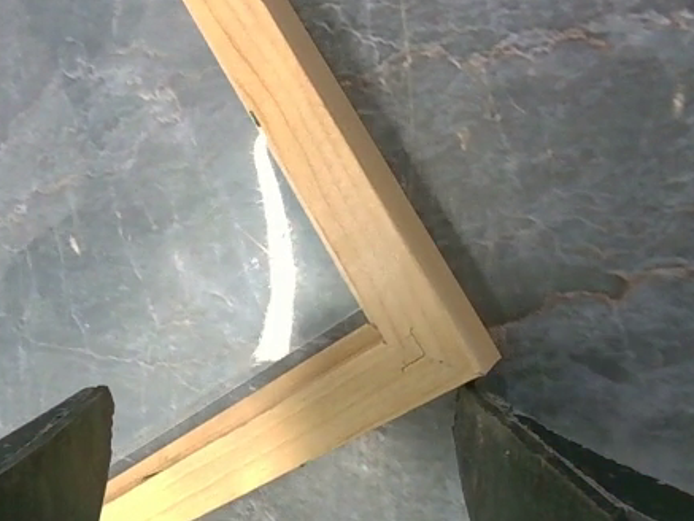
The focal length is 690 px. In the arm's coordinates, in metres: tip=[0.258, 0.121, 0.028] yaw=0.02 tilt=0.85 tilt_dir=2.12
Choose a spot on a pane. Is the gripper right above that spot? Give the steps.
Pane: pixel (0, 226)
Going straight down, the gripper lands at: (314, 385)
Gap right in the image ≈ -0.118 m
Gap up in the image ≈ 0.034 m
Image right, in the arm's axes = (cos(yaw), sin(yaw)) = (cos(0.02), sin(0.02)) = (1.000, 0.020)
Image up, in the arm's axes = (-sin(yaw), cos(yaw)) = (-0.020, 1.000)
Move = gap right × image right + gap up × image up = -0.118 × (1.000, 0.020) + 0.034 × (-0.020, 1.000) = (-0.119, 0.032) m
Target = tip + move = (0.258, 0.121) + (-0.119, 0.032) = (0.139, 0.153) m
Length of the move = √((-0.119)² + 0.032²) = 0.123 m
Lined up (within 0.02 m)? 0.123 ≥ 0.02, so no
